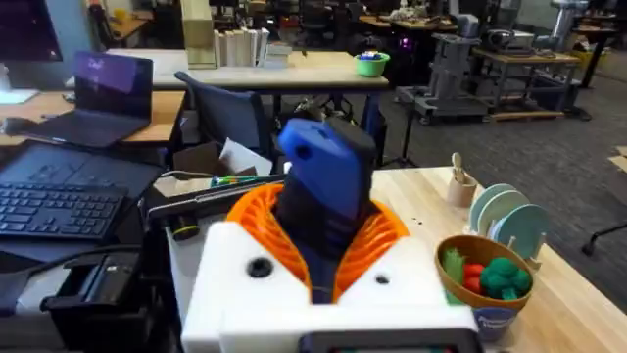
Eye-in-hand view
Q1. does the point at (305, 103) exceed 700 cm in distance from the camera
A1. no

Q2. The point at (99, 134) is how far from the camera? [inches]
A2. 51.6

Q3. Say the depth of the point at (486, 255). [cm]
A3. 58.9

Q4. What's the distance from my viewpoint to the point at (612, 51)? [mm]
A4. 6019

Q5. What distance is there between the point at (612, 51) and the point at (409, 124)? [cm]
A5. 588.8

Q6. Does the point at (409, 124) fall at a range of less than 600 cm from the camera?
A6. yes

